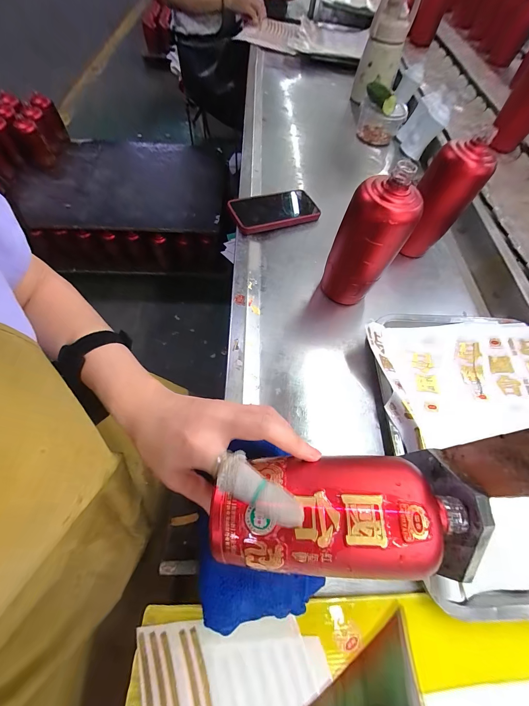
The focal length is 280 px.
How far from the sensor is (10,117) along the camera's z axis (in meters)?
1.089

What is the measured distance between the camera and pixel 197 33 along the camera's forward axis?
1030 millimetres

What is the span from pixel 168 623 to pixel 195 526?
7.6 centimetres

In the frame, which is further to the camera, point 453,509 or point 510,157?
point 510,157

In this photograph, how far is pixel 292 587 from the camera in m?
0.237

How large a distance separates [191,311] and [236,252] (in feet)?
2.655

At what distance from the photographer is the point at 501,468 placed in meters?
0.200

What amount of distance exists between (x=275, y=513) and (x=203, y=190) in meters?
1.207

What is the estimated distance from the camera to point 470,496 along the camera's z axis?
0.213 meters

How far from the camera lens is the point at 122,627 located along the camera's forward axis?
33.6cm

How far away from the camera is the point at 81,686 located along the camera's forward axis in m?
0.298

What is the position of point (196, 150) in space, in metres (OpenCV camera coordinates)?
(-0.293, -0.874, 1.207)

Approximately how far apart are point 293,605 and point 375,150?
953 millimetres

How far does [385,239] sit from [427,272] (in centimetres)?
23.4

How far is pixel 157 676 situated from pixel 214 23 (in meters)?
1.532

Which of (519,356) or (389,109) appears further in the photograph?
(389,109)

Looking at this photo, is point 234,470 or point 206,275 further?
point 206,275

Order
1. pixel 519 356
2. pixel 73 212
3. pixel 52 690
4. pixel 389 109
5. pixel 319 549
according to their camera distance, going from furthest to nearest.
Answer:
pixel 73 212, pixel 389 109, pixel 519 356, pixel 52 690, pixel 319 549

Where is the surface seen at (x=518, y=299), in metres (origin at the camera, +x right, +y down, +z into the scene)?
(0.440, -0.092, 0.483)

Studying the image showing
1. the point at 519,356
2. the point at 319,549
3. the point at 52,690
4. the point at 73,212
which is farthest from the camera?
the point at 73,212

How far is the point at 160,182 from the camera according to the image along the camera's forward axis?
1.177m

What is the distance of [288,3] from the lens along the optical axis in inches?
42.33

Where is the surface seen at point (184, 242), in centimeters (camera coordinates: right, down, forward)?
(-31.6, -43.5, 109.9)
